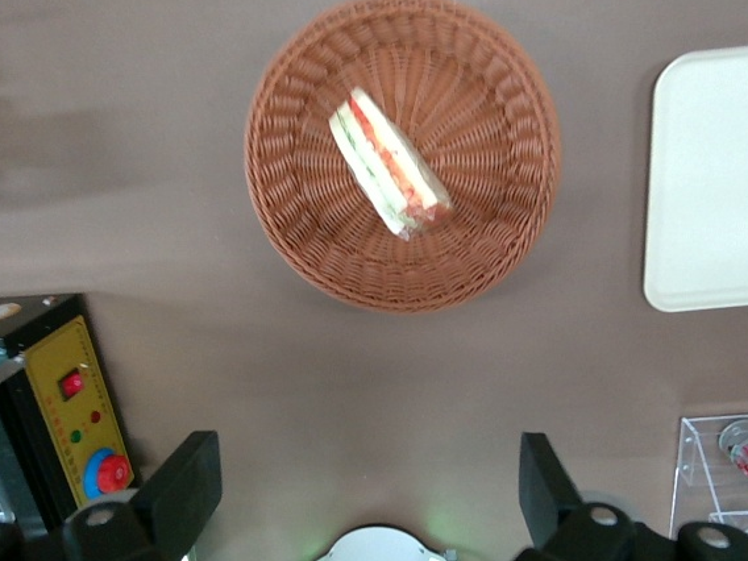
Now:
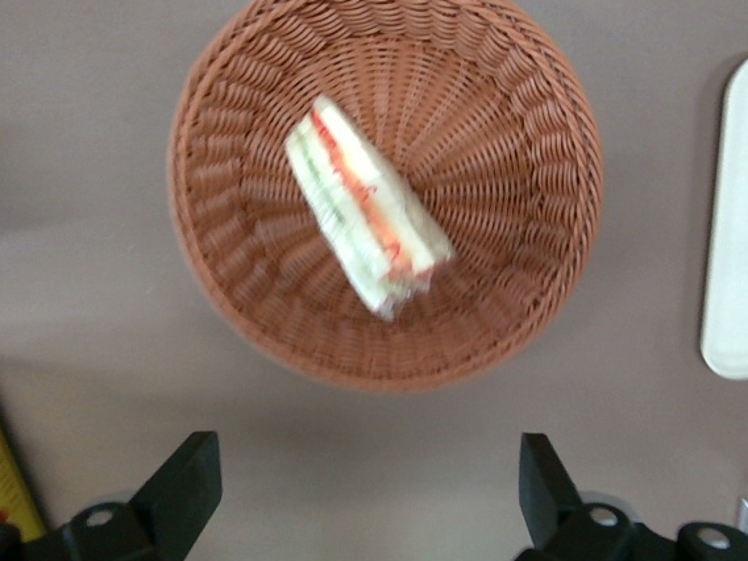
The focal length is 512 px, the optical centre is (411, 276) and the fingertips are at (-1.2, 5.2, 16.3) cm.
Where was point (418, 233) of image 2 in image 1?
[427, 183]
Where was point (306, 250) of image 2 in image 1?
[340, 206]
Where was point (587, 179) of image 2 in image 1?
[549, 150]
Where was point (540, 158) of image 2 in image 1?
[516, 136]
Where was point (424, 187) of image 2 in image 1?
[430, 157]
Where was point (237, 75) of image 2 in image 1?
[298, 73]
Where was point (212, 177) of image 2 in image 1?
[275, 146]
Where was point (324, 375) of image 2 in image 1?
[352, 299]
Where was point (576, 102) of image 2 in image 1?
[540, 93]
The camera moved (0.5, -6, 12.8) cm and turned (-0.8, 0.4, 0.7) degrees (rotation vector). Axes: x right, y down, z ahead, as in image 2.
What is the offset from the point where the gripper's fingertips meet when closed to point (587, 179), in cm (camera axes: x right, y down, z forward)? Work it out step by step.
In image 1: (549, 150)
Lens distortion: small
Corrected for the turn = (549, 150) rotated by (0.8, -0.4, -0.7) degrees = (544, 141)
Shift in x = 544 - 587 = -43 px
Pixels from centre = 544 - 411 = 133 px
Depth = (focal length · move right - pixels from centre · move ahead) / shift = (512 · 0.5 - 133 · 12.8) / (-43) = (256 - 1702.4) / (-43) = -1446.4 / (-43) = 33.6 cm
Right of the camera = (x - centre x) · depth / focal length = (587 - 411) · 33.6 / 512 = 11.6 cm
Down from the camera = (y - centre y) · depth / focal length = (179 - 276) · 33.6 / 512 = -6.4 cm
Offset = (right, down, depth) - fingertips = (11.6, -6.4, 33.6) - (-1.2, 5.2, 16.3) = (12.8, -11.6, 17.3) cm
Would the fingertips close on that exact spot? no
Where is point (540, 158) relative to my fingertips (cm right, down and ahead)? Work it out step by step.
In image 1: (516, 136)
Lens distortion: small
Corrected for the turn = (516, 136) rotated by (0.8, -0.4, -0.7) degrees = (511, 127)
Shift in y = 127 - 158 = -31 px
Pixels from centre = 127 - 276 = -149 px
Depth = (focal length · move down - pixels from centre · move ahead) / shift = (512 · (-6) - (-149) · 12.8) / (-31) = (-3072 - (-1907.2)) / (-31) = -1164.8 / (-31) = 37.6 cm
Right of the camera = (x - centre x) · depth / focal length = (540 - 411) · 37.6 / 512 = 9.5 cm
Down from the camera = (y - centre y) · depth / focal length = (158 - 276) · 37.6 / 512 = -8.7 cm
Offset = (right, down, depth) - fingertips = (9.5, -8.7, 37.6) - (-1.2, 5.2, 16.3) = (10.7, -13.9, 21.3) cm
Would the fingertips close on that exact spot? no
